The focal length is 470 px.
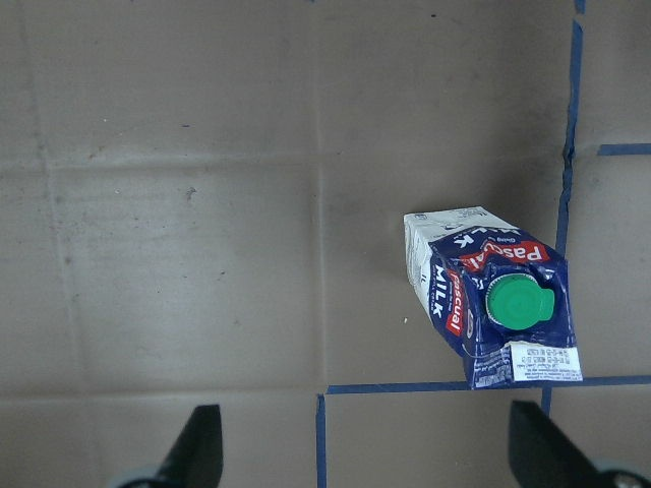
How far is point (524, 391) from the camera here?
491 mm

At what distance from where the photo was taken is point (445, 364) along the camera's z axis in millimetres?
485

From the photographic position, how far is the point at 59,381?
1.594 feet

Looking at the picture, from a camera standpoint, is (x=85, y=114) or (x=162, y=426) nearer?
(x=85, y=114)

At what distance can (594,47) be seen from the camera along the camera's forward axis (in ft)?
1.356

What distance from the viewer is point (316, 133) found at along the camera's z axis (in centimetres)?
43.0

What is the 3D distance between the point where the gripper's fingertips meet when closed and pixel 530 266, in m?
0.163

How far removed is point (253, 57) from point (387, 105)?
0.410ft

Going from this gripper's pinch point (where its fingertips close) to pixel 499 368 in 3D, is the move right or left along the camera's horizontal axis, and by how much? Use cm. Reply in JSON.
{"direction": "right", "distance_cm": 9.1}

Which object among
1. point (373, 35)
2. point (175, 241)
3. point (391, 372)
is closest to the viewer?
point (373, 35)

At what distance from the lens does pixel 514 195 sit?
444 mm

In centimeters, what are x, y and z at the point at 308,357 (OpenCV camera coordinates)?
(-1.9, 11.4, 48.2)

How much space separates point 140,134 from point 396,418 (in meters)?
0.379

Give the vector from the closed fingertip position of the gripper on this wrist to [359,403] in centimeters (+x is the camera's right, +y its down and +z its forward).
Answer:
(2.2, 10.7, 33.4)

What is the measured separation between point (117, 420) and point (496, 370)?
0.404 metres

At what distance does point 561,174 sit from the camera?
0.440 meters

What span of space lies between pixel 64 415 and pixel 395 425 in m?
0.349

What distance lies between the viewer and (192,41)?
1.348 feet

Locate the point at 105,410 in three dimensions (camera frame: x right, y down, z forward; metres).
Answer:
(-0.232, 0.173, 0.494)

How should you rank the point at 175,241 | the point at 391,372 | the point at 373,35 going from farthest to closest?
the point at 391,372, the point at 175,241, the point at 373,35

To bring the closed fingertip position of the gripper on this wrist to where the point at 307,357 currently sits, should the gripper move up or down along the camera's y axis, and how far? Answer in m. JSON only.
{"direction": "down", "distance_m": 0.056}

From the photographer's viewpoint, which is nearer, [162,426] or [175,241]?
[175,241]

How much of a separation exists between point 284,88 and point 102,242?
22.6cm

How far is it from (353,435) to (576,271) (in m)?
0.282

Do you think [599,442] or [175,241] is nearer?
[175,241]

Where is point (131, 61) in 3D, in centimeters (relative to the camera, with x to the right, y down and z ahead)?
(-17.2, -16.2, 41.4)

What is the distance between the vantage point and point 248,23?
408 mm
